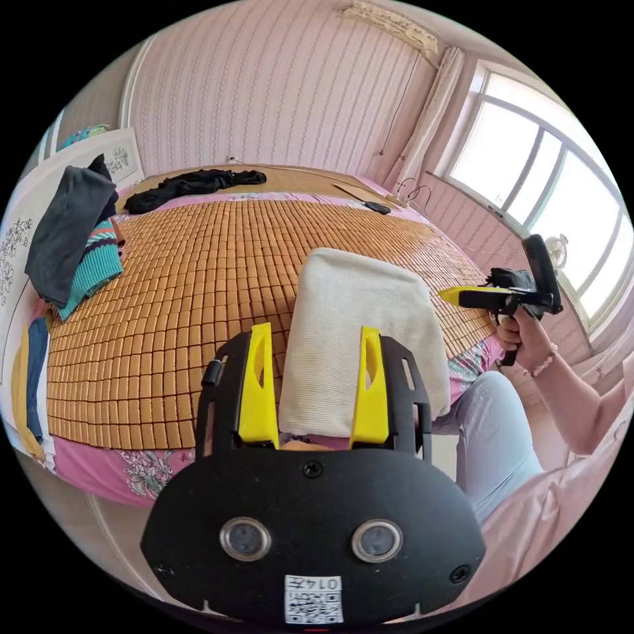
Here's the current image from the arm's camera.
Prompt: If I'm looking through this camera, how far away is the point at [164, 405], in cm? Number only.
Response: 23.5

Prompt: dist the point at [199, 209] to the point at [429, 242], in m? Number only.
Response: 1.287

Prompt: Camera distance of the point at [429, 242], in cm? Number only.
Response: 100.5

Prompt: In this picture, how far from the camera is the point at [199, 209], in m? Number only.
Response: 0.627

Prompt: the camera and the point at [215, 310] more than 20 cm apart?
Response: yes

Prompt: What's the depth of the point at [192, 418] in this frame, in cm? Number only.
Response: 24.1

